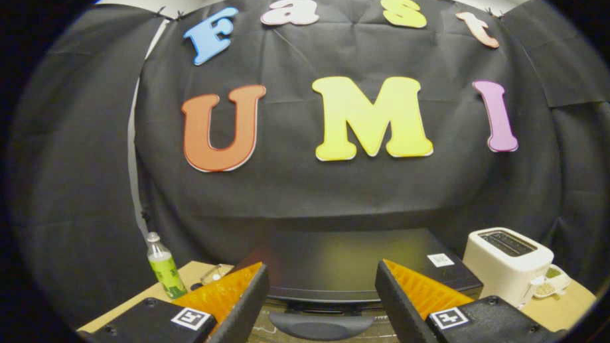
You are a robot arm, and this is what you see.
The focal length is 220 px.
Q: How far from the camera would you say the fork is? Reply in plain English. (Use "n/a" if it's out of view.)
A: n/a
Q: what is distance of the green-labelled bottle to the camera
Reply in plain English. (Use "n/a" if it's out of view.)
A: The distance from the camera to the green-labelled bottle is 352 millimeters.
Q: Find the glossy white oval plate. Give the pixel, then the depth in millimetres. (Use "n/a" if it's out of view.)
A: n/a
